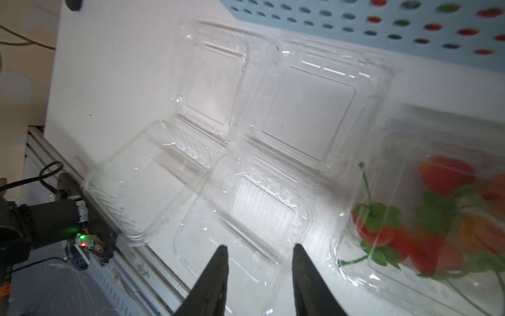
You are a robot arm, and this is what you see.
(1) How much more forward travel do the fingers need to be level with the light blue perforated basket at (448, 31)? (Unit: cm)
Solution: 5.2 cm
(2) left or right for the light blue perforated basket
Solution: Right
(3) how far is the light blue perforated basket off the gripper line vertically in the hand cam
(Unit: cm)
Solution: 10.2 cm up
